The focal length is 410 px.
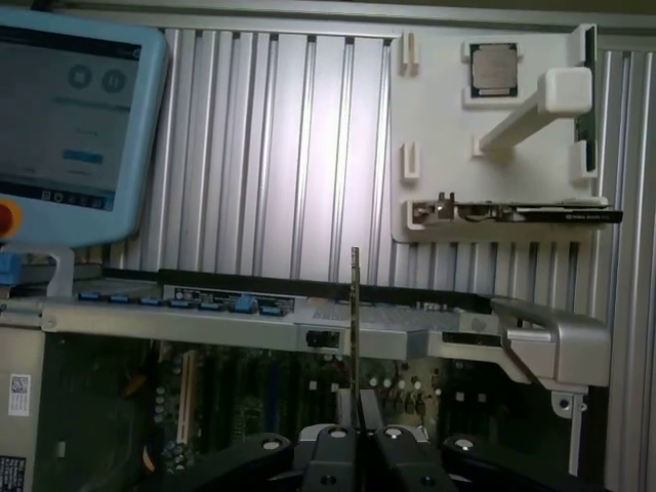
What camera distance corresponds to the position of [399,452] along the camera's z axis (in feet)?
0.320

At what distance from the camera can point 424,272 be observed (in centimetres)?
40.8

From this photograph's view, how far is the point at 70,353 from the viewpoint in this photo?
10.82 inches

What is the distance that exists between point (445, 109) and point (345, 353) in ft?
0.917

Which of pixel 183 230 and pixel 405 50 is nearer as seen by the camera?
pixel 405 50

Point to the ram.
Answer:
(355, 308)

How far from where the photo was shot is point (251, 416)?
39.3cm

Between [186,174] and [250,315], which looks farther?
[186,174]

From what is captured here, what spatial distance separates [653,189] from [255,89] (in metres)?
0.415

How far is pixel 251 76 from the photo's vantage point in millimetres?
419

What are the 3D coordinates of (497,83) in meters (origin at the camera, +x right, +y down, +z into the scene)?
(0.165, -0.162, 0.388)

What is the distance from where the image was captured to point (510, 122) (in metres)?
0.318

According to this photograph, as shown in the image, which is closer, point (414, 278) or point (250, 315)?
point (250, 315)

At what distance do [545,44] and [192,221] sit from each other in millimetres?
400

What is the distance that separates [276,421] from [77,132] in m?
0.342

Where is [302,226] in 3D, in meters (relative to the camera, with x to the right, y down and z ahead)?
(-0.025, -0.025, 0.411)

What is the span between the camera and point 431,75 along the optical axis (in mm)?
403

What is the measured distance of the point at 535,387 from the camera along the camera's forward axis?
0.296m
